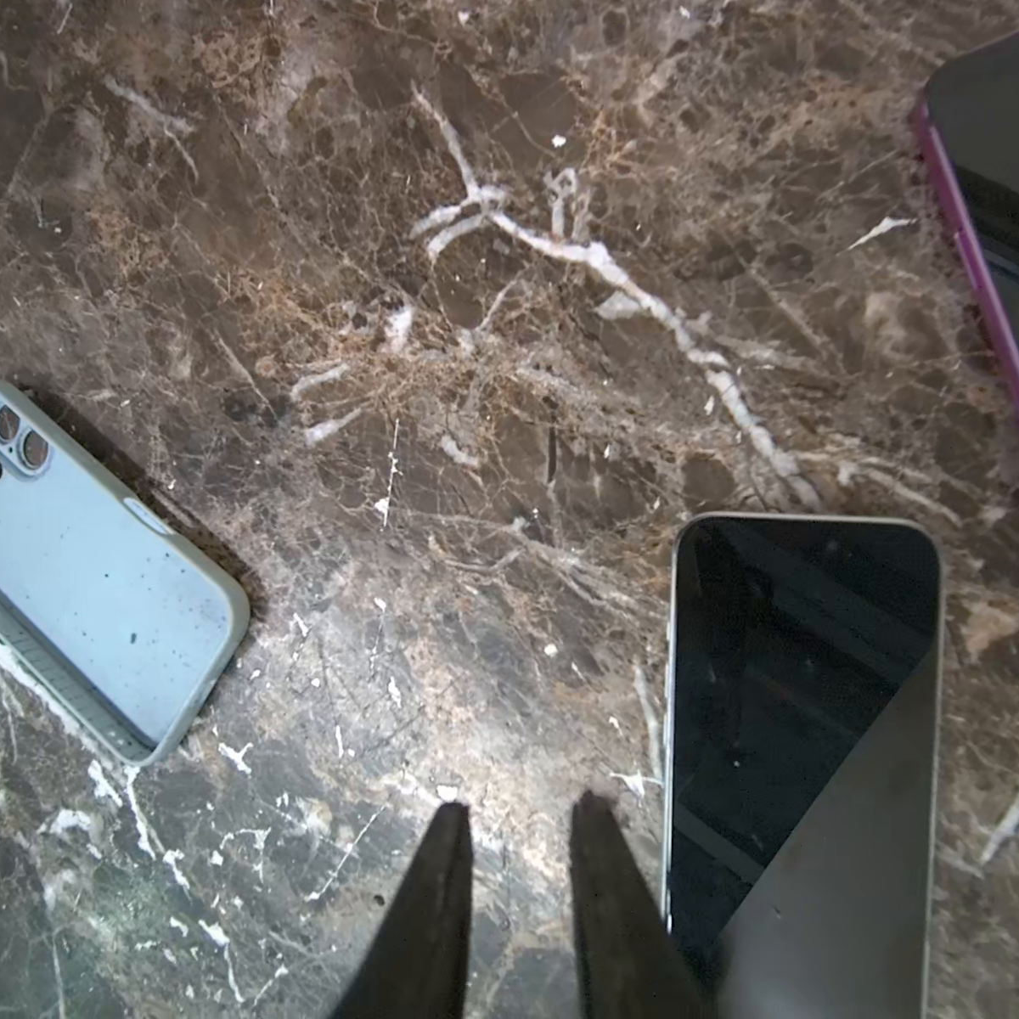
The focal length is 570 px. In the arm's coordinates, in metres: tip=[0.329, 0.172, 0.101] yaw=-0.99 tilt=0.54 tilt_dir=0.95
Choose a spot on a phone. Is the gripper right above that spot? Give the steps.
Phone: at (807, 599)
Where the gripper would land: (575, 685)
Gap right in the image ~ 0.067 m
Gap up in the image ~ 0.028 m
Image right, in the arm's axes = (cos(yaw), sin(yaw)) = (cos(-0.99), sin(-0.99)) = (0.549, -0.836)
Image up, in the arm's axes = (-sin(yaw), cos(yaw)) = (0.836, 0.549)
Move = gap right * image right + gap up * image up = 0.067 * (0.549, -0.836) + 0.028 * (0.836, 0.549) = (0.060, -0.041) m
Target = tip + move = (0.329, 0.172) + (0.060, -0.041) = (0.389, 0.131) m
Distance to move = sqrt(0.060**2 + (-0.041)**2) = 0.073 m
Lined up (within 0.02 m)? 0.073 >= 0.02, so no
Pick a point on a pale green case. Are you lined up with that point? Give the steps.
Pale green case: at (122, 617)
Where the gripper would land: (575, 685)
Gap right in the image ~ -0.172 m
Gap up in the image ~ 0.016 m
Image right, in the arm's axes = (cos(yaw), sin(yaw)) = (cos(-0.99), sin(-0.99)) = (0.549, -0.836)
Image up, in the arm's axes = (-sin(yaw), cos(yaw)) = (0.836, 0.549)
Move = gap right * image right + gap up * image up = -0.172 * (0.549, -0.836) + 0.016 * (0.836, 0.549) = (-0.081, 0.153) m
Target = tip + move = (0.329, 0.172) + (-0.081, 0.153) = (0.248, 0.325) m
Distance to move = sqrt((-0.081)**2 + 0.153**2) = 0.173 m
Lined up (within 0.02 m)? 0.173 >= 0.02, so no
